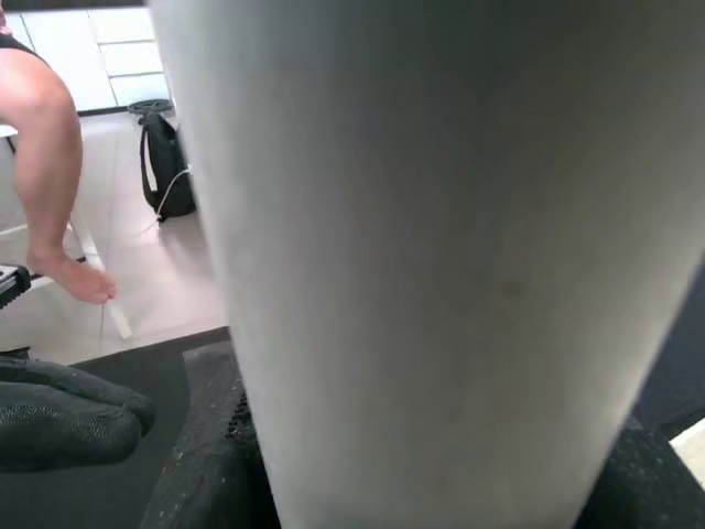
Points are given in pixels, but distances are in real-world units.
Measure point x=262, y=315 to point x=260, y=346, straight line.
0.5cm
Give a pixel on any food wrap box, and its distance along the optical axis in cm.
no food wrap box in this image
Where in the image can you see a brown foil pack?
no brown foil pack in view
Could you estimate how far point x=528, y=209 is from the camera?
4.2cm
